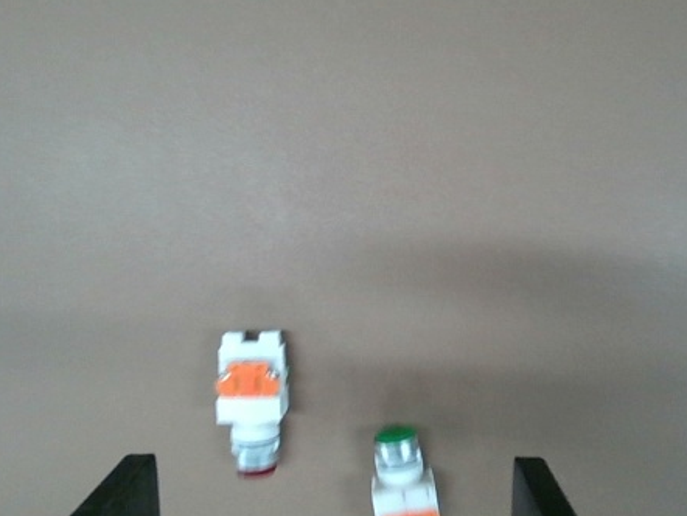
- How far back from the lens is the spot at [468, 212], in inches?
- Approx. 13.9 inches.
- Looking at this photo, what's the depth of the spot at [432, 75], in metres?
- Approx. 0.351 metres.
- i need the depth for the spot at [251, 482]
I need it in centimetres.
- Approx. 37.2 centimetres.
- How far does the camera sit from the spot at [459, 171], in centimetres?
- Approx. 35.3 centimetres.
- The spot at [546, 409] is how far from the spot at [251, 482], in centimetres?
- Approx. 18.6 centimetres.
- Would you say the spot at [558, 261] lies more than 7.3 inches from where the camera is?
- Yes.
